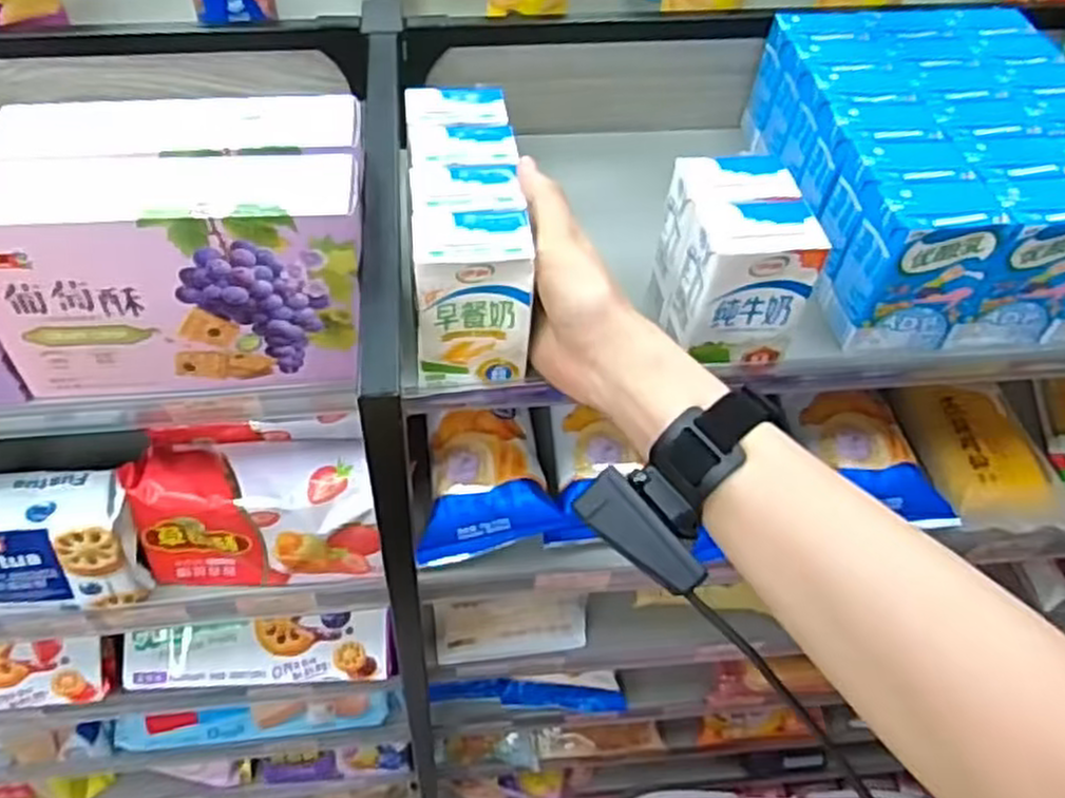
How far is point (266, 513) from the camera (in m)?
0.527
